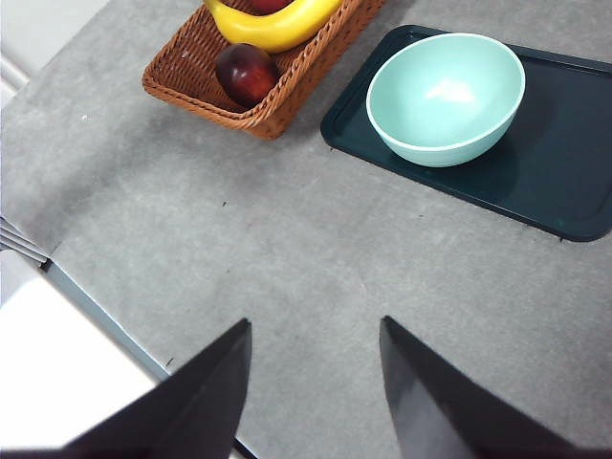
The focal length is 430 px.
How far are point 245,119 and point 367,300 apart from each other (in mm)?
198

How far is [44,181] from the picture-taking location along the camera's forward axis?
555 mm

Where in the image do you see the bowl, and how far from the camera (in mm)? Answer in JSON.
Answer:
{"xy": [447, 96], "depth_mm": 395}

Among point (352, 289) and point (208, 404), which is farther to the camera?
point (352, 289)

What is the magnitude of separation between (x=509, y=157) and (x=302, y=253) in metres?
0.192

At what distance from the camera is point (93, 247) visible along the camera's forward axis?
471 millimetres

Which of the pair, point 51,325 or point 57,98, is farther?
point 57,98

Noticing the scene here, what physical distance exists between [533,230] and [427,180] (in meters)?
0.092

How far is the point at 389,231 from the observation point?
1.199 ft

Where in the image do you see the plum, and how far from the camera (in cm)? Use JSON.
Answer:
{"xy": [247, 76], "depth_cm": 43.6}

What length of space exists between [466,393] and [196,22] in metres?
0.529

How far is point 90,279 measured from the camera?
0.449m

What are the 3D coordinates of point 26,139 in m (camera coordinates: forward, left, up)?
(0.615, 0.408, 0.127)

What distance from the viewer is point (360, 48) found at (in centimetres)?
48.1

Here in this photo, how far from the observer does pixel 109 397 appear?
376 mm

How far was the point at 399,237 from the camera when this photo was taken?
0.360m

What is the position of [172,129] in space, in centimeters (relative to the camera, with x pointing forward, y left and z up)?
(52.2, 17.0, 11.9)

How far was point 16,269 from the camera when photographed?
491 millimetres

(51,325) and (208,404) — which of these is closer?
(208,404)
